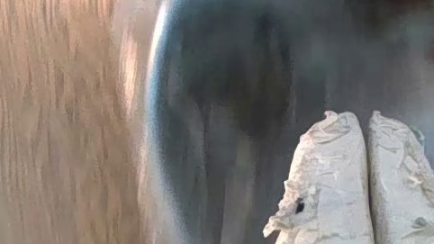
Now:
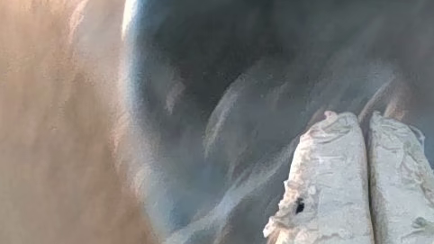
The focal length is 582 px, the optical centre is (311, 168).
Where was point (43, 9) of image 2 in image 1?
[52, 14]
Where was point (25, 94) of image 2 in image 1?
[28, 92]
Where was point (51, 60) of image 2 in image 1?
[56, 61]
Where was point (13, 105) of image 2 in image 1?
[15, 101]
